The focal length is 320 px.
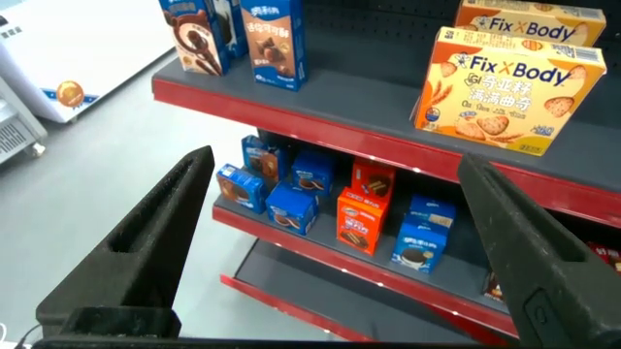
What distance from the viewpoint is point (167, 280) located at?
0.094 m

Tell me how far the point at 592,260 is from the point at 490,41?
0.379 meters

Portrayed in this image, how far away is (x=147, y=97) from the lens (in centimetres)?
221.5

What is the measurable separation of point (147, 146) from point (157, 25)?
122.4 centimetres

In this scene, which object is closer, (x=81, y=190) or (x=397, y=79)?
(x=397, y=79)

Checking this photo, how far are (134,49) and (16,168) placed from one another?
3.669 feet

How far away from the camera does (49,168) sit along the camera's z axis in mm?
1850

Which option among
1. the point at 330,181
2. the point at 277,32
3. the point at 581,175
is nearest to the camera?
the point at 581,175

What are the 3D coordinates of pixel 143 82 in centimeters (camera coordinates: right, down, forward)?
(-117.8, -70.4, 234.4)

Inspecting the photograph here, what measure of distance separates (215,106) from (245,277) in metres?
0.810

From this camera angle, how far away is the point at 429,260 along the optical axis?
2.409ft

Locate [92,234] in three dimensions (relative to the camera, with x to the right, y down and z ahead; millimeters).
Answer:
(-1020, 253, 1556)

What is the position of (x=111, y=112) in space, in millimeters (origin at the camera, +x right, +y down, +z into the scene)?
(-1282, -445, 2135)

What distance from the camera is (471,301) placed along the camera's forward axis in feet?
2.410

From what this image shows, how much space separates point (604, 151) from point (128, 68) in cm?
273.3

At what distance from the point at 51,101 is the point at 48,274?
3.617 feet

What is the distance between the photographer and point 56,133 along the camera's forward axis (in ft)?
6.682

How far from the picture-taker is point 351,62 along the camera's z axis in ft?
2.051

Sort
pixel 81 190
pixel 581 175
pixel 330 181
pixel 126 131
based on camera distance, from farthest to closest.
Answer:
pixel 126 131
pixel 81 190
pixel 330 181
pixel 581 175

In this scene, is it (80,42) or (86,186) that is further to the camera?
(80,42)

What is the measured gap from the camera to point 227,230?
1.423 m

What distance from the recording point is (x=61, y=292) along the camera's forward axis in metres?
0.073
